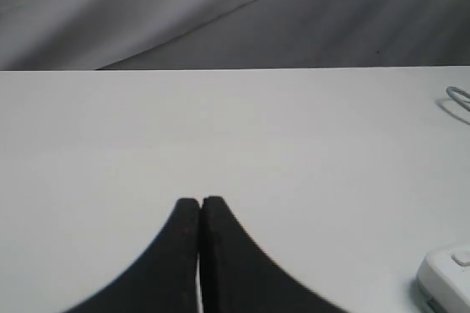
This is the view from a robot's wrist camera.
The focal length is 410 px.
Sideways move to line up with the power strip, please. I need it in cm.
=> 17.5 cm to the right
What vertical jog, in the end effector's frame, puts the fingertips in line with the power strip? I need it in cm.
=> 13.1 cm down
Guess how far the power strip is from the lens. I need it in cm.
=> approx. 29.9 cm
